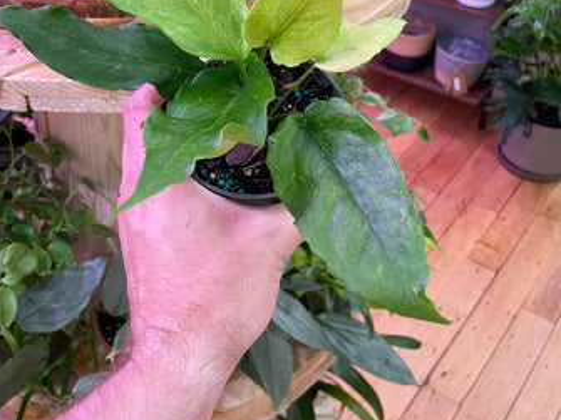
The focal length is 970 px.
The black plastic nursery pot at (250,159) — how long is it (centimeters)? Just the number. 11.1
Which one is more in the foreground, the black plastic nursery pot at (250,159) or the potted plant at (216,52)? potted plant
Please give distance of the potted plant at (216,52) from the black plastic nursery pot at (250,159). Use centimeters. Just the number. 12.0
